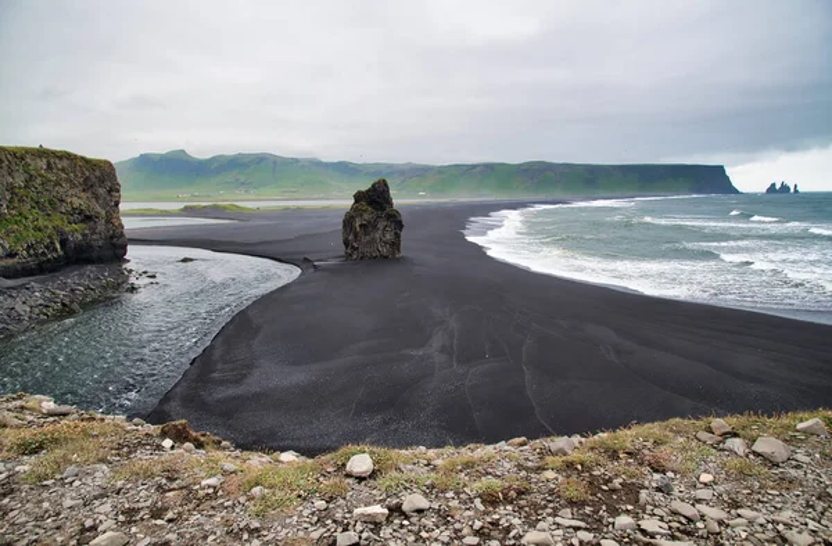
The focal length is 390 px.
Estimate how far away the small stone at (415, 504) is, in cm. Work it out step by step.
Edges: (401, 508), (430, 503)
Actual size: about 41.6 cm
Size in pixels = sqrt((430 - 401)^2 + (508 - 503)^2) = 29 px
Depth = focal length * actual size / size in pixels = 390 * 41.6 / 29 = 559.4 cm
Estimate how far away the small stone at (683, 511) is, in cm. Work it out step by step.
Edges: (670, 504), (700, 517)
Actual size: about 44.3 cm
Size in pixels = sqrt((700 - 670)^2 + (517 - 504)^2) = 33 px
Depth = focal length * actual size / size in pixels = 390 * 44.3 / 33 = 523.5 cm
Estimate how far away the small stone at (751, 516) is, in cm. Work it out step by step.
Edges: (736, 510), (762, 520)
Actual size: about 36.7 cm
Size in pixels = sqrt((762 - 736)^2 + (520 - 510)^2) = 28 px
Depth = focal length * actual size / size in pixels = 390 * 36.7 / 28 = 511.2 cm
